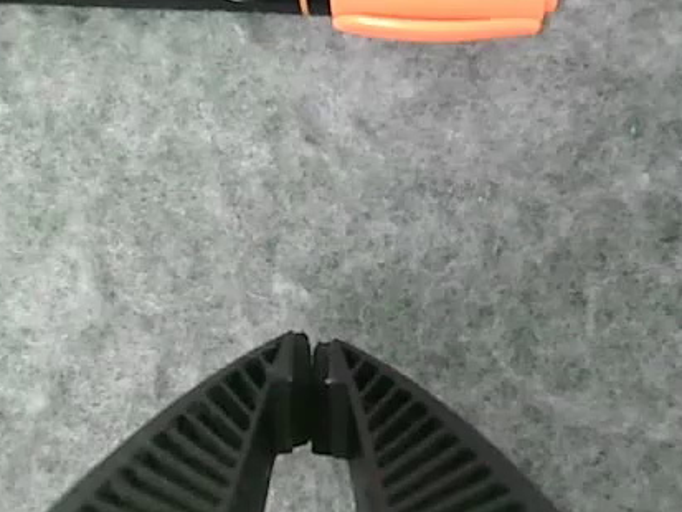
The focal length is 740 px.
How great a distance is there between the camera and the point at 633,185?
0.433ft

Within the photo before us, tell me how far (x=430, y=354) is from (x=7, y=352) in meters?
0.080

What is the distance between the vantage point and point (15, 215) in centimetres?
14.8

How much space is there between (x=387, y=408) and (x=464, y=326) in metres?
0.029

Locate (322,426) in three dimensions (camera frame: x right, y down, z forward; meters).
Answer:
(-0.003, 0.027, 0.120)

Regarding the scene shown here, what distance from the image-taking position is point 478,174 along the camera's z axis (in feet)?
0.446

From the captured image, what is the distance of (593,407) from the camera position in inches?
5.10

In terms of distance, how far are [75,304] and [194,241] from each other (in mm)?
26

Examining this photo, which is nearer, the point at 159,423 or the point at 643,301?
the point at 159,423

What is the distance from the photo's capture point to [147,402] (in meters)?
0.141

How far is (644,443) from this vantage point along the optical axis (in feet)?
0.419

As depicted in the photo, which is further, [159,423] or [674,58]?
[674,58]

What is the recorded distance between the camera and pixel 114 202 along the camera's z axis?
14.5 centimetres

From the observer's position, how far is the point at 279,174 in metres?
0.141

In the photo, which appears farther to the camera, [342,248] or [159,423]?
[342,248]

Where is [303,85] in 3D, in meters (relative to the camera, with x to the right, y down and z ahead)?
(-0.007, -0.033, 0.142)

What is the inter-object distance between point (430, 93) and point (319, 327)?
0.048m

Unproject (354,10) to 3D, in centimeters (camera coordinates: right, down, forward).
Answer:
(0.2, -4.3, 13.1)

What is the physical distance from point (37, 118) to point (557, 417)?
0.114 meters

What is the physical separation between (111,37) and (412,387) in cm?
9.1

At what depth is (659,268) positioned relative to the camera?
13.0 cm
